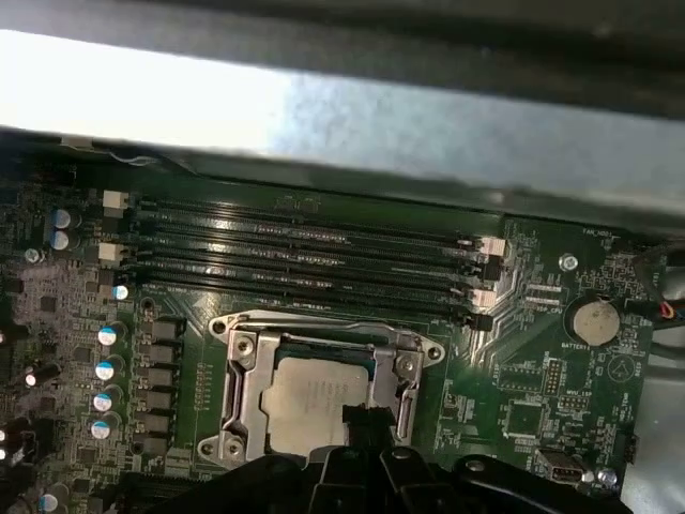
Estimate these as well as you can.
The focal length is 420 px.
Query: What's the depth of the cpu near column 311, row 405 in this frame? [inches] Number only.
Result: 7.1
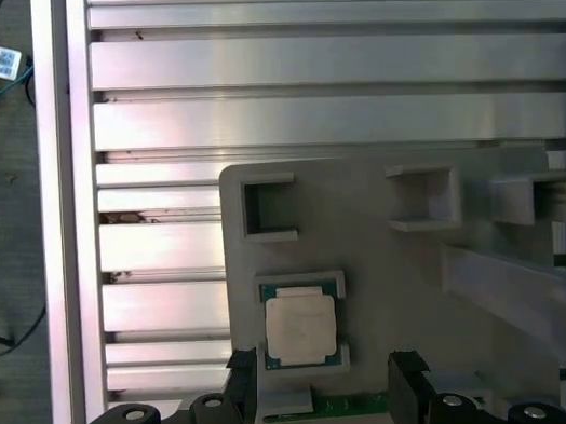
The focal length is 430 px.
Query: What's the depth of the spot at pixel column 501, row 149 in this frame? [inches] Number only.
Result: 10.8
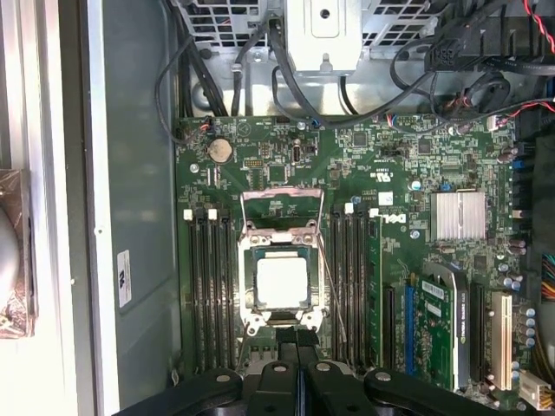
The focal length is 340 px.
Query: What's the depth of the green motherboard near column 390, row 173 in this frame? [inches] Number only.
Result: 12.1
